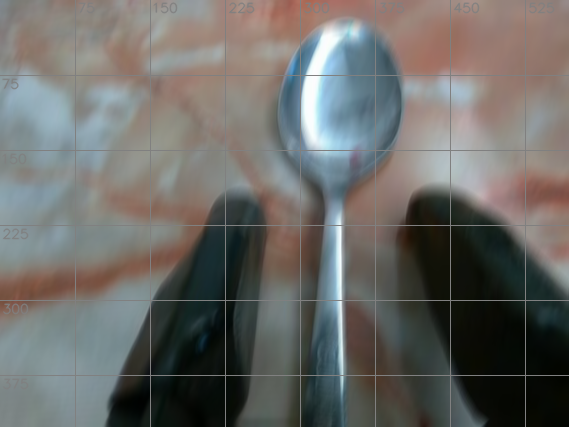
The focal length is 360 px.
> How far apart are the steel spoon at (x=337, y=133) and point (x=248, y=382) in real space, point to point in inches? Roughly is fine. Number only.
3
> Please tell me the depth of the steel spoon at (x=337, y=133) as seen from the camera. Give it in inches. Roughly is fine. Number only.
5
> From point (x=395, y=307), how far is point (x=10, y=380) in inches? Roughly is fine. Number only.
4
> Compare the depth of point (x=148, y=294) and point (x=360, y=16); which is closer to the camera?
point (x=148, y=294)
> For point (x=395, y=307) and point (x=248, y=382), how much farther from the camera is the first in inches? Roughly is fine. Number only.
1
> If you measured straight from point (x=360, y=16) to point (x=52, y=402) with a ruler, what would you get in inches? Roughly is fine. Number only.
7
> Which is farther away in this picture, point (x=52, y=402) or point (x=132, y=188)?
point (x=132, y=188)
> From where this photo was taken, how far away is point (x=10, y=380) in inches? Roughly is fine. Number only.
4
